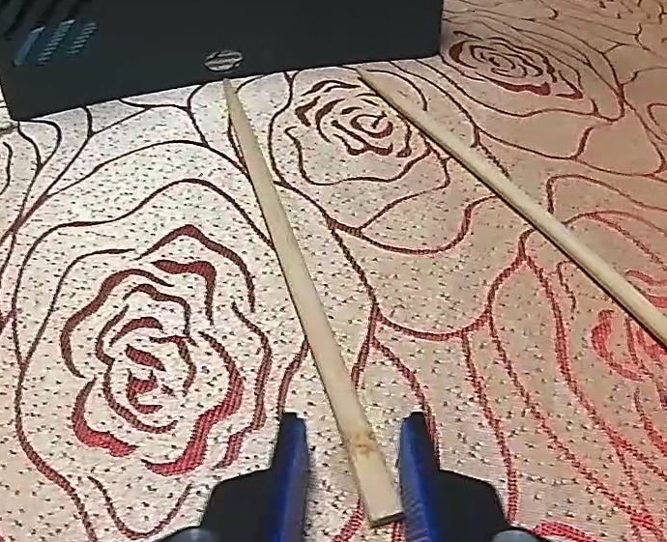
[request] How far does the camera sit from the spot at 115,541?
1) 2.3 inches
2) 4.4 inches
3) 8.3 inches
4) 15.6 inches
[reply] 2)
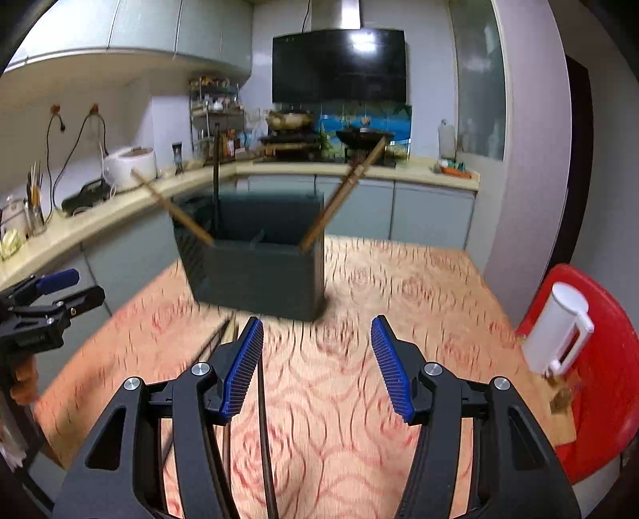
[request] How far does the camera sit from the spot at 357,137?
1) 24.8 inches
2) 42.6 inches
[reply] 2)
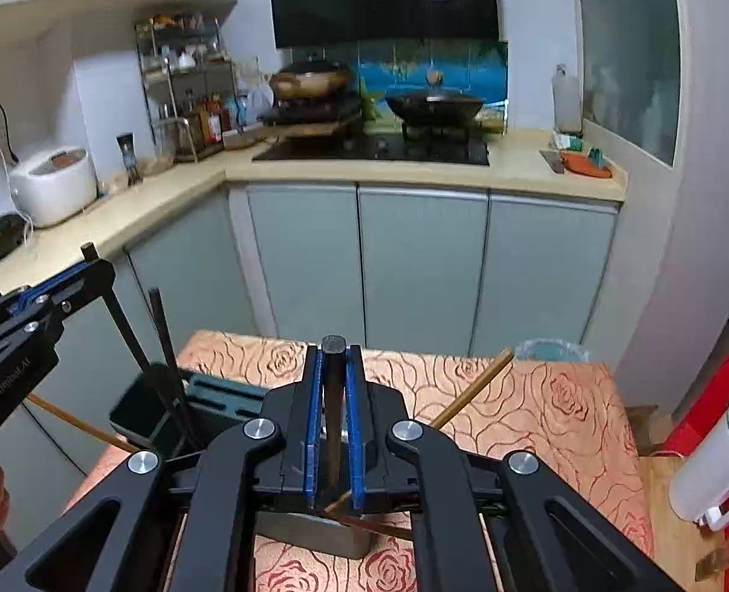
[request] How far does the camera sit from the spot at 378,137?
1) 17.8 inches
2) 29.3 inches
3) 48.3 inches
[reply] 3)
